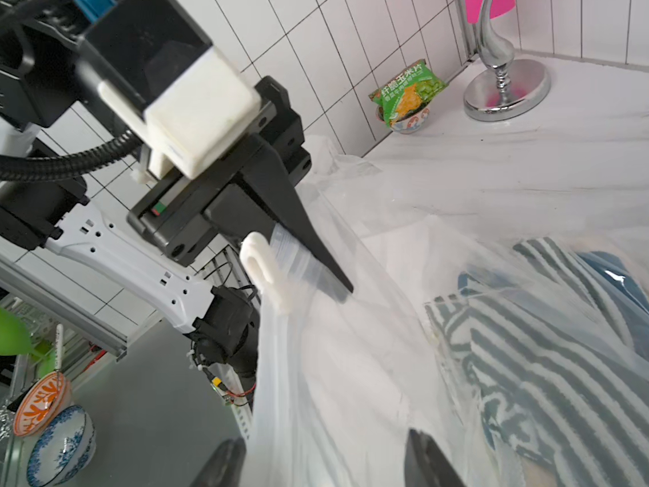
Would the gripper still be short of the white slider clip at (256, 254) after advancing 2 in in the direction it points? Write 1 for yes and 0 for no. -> 1
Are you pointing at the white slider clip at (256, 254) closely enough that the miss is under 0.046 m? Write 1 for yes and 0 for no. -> 1
